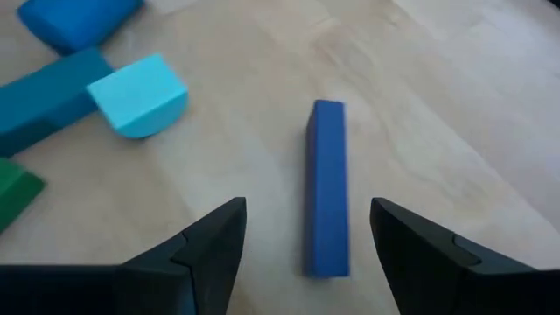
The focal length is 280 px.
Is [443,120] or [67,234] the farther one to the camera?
[443,120]

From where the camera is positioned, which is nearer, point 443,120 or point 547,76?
point 443,120

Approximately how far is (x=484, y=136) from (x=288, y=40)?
0.13m

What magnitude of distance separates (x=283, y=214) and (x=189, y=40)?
0.378ft

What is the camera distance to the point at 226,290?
81 millimetres

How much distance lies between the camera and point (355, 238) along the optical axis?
0.427 ft

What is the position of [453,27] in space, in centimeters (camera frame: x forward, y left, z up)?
(19.4, -11.8, 9.1)

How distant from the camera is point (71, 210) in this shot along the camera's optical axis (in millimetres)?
122

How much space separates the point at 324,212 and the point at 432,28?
0.528ft

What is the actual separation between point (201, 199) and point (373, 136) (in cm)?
9.4

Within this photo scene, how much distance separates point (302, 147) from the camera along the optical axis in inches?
5.74

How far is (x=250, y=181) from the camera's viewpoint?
136 millimetres

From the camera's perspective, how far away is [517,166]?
15.5 centimetres

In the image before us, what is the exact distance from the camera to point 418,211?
13.8 centimetres

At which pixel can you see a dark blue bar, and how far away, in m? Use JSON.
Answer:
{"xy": [328, 187], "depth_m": 0.115}

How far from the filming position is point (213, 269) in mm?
70

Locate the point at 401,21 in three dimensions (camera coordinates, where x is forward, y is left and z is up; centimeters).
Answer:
(19.1, -8.1, 9.4)

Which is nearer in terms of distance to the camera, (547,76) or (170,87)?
(170,87)
